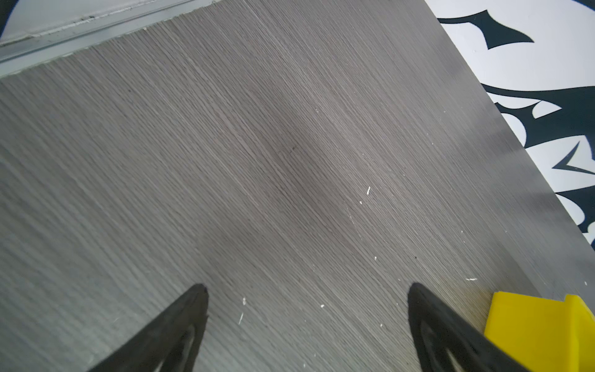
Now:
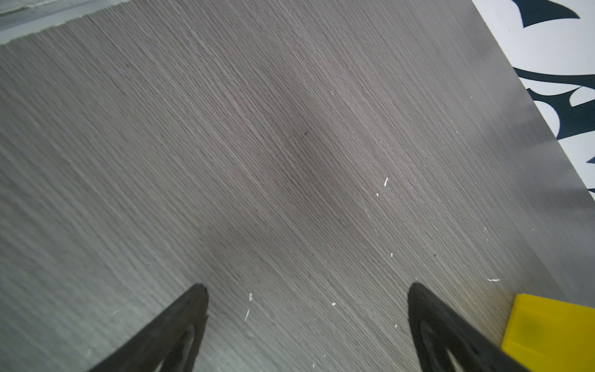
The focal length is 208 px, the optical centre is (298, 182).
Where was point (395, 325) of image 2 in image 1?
[381, 325]
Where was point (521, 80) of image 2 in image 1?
[489, 95]
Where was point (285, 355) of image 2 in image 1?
[278, 356]
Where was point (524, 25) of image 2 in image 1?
[489, 47]
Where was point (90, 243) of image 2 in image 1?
[93, 254]
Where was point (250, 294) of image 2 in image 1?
[244, 298]
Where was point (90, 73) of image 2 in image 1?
[95, 98]
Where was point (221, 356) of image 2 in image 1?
[217, 358]
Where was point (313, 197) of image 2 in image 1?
[301, 206]
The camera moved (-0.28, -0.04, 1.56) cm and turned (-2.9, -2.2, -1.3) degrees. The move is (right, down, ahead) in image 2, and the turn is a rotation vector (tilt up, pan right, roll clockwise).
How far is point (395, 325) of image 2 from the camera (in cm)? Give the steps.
Same point in image 1: (381, 325)
Lens distortion: small, but non-square pixels can throw off triangulation
Depth by eye ≈ 18.2 cm
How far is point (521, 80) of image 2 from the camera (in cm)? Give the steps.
Same point in image 1: (489, 95)
Lens distortion: small
Corrected for the turn = (489, 95) rotated by (2.9, 2.2, 1.3) degrees = (511, 84)
Parallax in x = 511 - 521 = -10 px
Pixels from centre = 511 - 298 = 213 px
Depth = (focal length × move right - pixels from centre × move ahead) / parallax = (208 × (-0.28) - 213 × 1.56) / (-10) = (-58.24 - 332.28) / (-10) = -390.52 / (-10) = 39.1 cm
